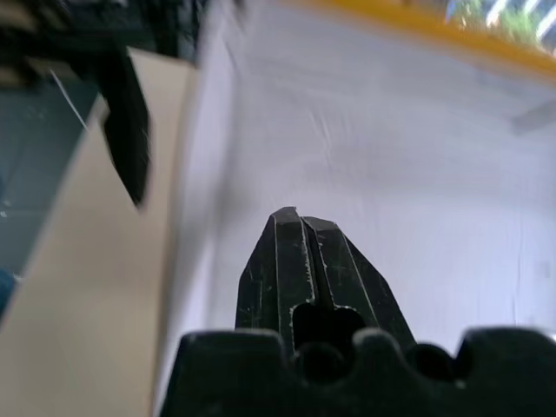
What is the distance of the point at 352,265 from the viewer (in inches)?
2.78

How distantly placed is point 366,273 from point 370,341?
0.051 ft

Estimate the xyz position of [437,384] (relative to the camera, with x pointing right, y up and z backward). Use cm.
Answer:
(2.4, -2.6, -5.0)

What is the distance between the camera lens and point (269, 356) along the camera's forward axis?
0.054 meters

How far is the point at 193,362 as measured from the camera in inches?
2.06

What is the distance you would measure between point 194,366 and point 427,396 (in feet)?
0.113

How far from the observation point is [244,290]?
0.224ft

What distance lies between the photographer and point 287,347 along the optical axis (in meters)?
0.065

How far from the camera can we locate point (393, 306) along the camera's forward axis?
0.066 m

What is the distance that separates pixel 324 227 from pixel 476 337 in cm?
3.8

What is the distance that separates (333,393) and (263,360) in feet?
0.037

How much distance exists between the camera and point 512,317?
0.853 ft

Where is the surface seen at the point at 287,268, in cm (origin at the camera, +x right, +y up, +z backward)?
(0.3, -1.2, -6.8)

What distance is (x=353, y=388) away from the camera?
50 millimetres

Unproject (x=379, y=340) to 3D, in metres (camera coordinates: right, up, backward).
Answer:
(0.018, -0.022, -0.058)

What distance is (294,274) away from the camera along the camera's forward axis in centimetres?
6.7
